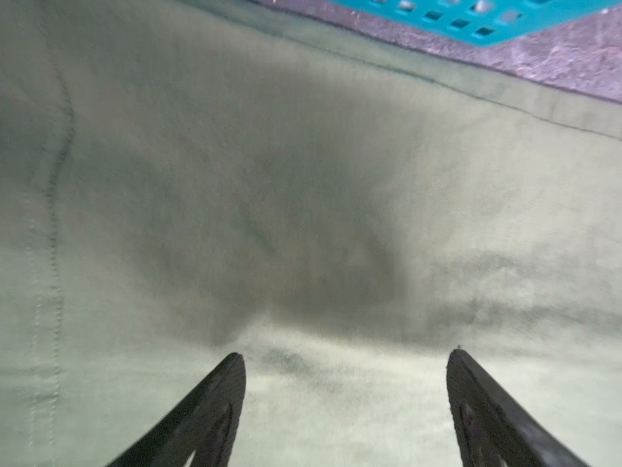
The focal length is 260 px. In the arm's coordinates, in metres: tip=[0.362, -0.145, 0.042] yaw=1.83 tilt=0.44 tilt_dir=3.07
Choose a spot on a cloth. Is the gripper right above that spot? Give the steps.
Cloth: at (294, 193)
Where the gripper would land: (335, 337)
Offset right in the image ≈ -0.019 m
Offset up in the image ≈ 0.063 m
Image right, in the arm's axes = (cos(yaw), sin(yaw)) = (cos(1.83), sin(1.83)) = (-0.256, 0.967)
Image up, in the arm's axes = (-sin(yaw), cos(yaw)) = (-0.967, -0.256)
Move = offset right × image right + offset up × image up = -0.019 × (-0.256, 0.967) + 0.063 × (-0.967, -0.256) = (-0.056, -0.035) m
New position = tip + move = (0.362, -0.145) + (-0.056, -0.035) = (0.306, -0.180) m
Distance to move = √((-0.056)² + (-0.035)²) = 0.066 m
Lined up (within 0.02 m)? 0.066 ≥ 0.02, so no
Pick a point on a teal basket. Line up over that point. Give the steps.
Teal basket: at (476, 21)
Where the gripper would land: (335, 337)
Offset right in the image ≈ 0.054 m
Offset up in the image ≈ 0.124 m
Image right, in the arm's axes = (cos(yaw), sin(yaw)) = (cos(1.83), sin(1.83)) = (-0.256, 0.967)
Image up, in the arm's axes = (-sin(yaw), cos(yaw)) = (-0.967, -0.256)
Move = offset right × image right + offset up × image up = 0.054 × (-0.256, 0.967) + 0.124 × (-0.967, -0.256) = (-0.134, 0.020) m
New position = tip + move = (0.362, -0.145) + (-0.134, 0.020) = (0.228, -0.125) m
Distance to move = √((-0.134)² + 0.020²) = 0.135 m
Already lined up (within 0.02 m)? 0.135 ≥ 0.02, so no
